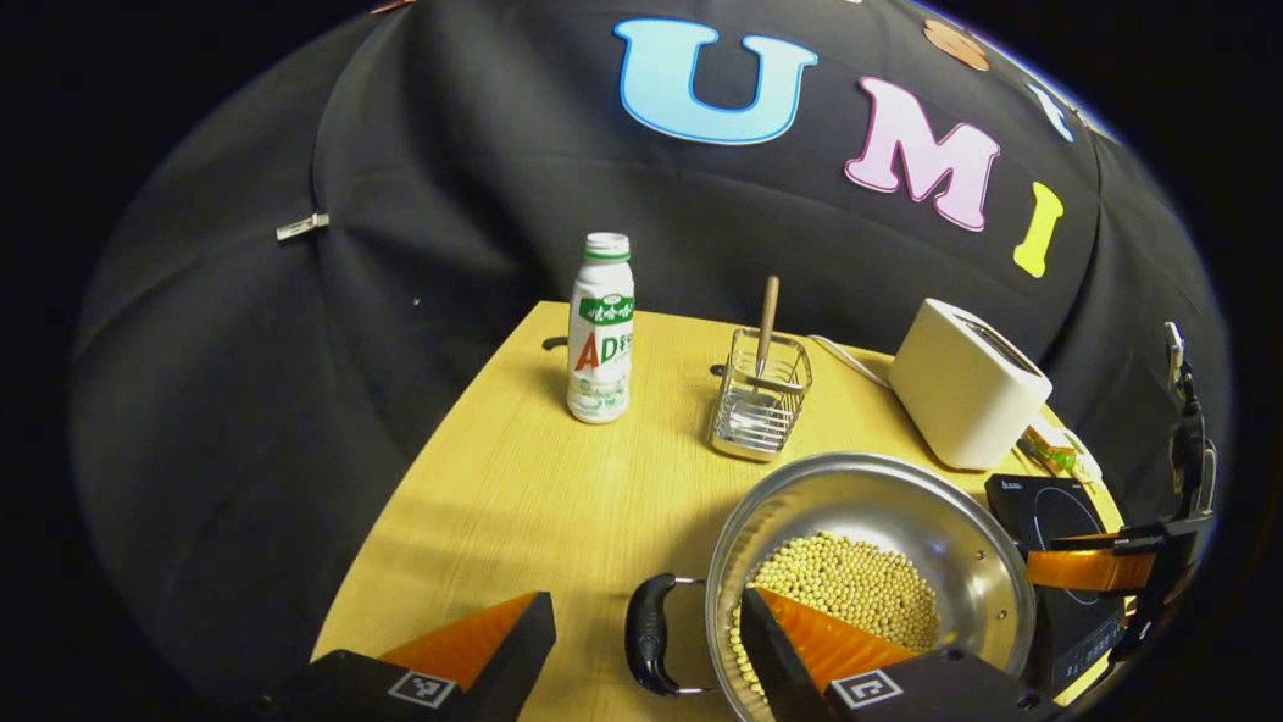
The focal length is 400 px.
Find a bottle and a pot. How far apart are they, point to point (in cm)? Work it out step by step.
Bottle: at (601, 289), depth ≈ 30.0 cm
Pot: at (867, 496), depth ≈ 29.3 cm
Gap across the image ≈ 29.3 cm
Depth gap = 30.0 - 29.3 = 0.7 cm
Distance = √(gap across the image² + depth gap²) = √(29.3² + 0.7²) = 29.3 cm
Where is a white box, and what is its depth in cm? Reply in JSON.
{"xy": [970, 387], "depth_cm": 34.8}
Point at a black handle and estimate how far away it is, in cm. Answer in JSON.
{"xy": [644, 610], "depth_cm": 17.1}
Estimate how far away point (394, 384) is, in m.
0.60
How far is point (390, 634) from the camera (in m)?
0.17
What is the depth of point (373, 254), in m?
0.48
